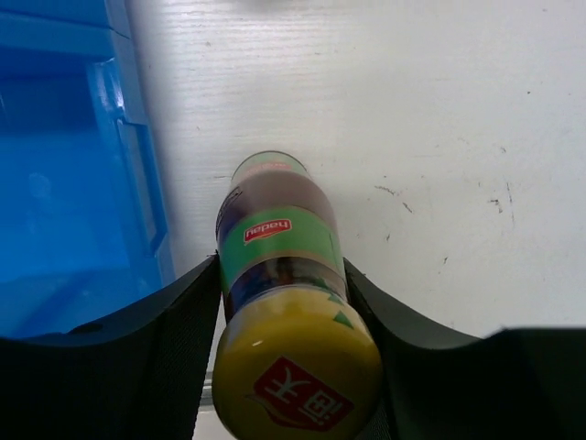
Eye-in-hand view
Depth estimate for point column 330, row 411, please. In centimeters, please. About 7.7 cm from the camera.
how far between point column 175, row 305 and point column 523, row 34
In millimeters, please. My estimate is 267 mm.
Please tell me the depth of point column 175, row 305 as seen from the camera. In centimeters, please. 9.2 cm or so.
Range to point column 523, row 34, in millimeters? Roughly 229 mm from the viewpoint.
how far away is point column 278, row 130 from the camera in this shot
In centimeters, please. About 23.3 cm from the camera.
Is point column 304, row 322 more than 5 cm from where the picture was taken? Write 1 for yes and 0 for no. 1
